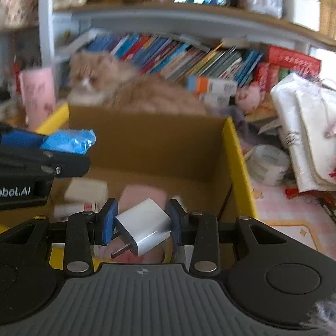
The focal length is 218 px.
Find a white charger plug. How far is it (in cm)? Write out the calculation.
Position in the image: (145, 226)
Opposite edges: (122, 238), (167, 214)
Apparent size = √((167 - 122)² + (238 - 214)²) = 51 px
True size ≈ 2.9 cm
Distance = focal length × true size / apparent size = 218 × 2.9 / 51 = 12.4 cm
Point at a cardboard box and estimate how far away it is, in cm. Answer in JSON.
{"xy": [148, 139], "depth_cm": 31.1}
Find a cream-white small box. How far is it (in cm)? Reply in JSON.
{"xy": [87, 191], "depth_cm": 28.2}
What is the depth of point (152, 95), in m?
0.414
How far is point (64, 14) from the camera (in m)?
0.559
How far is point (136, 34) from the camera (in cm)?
59.0
